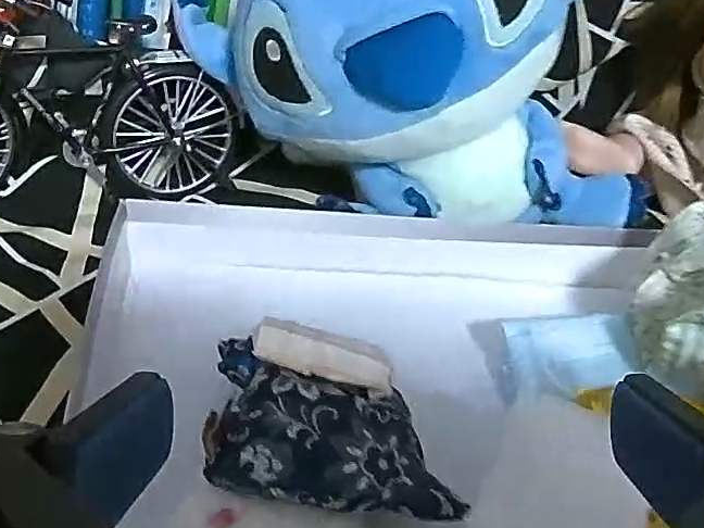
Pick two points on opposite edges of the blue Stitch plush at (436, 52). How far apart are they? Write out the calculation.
Actual size ≈ 14.4 cm
Endpoints: (240, 98), (565, 22)
Apparent size = √((565 − 240)² + (98 − 22)²) = 334 px
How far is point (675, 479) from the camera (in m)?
0.11
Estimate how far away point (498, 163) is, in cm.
36.4
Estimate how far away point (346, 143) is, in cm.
33.9
